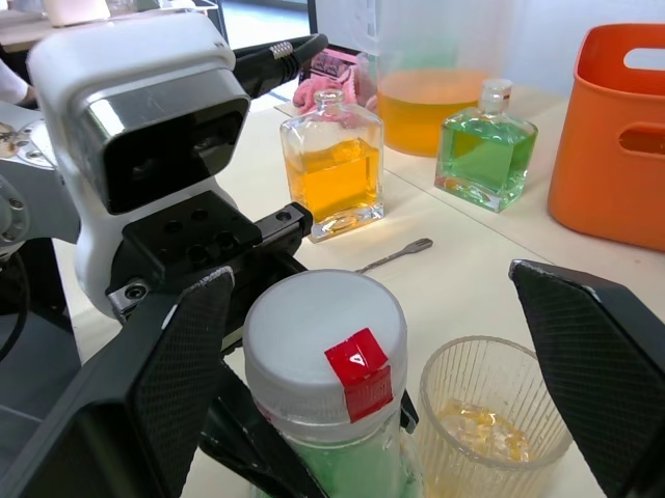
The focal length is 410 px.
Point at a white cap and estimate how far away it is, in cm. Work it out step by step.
Pixel: (310, 313)
Edge pixels: (325, 270), (325, 441)
Apparent size = 441 - 270 = 171 px
True size ≈ 4.5 cm
Depth = focal length · true size / apparent size = 410 · 4.5 / 171 = 10.8 cm
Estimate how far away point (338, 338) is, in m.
0.10
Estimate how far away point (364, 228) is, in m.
0.45
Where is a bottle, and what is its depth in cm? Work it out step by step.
Pixel: (488, 144)
Edge pixels: (471, 201), (503, 78)
Apparent size = √((503 - 471)² + (201 - 78)²) = 127 px
True size ≈ 13.2 cm
Depth = focal length · true size / apparent size = 410 · 13.2 / 127 = 42.6 cm
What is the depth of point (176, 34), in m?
0.10
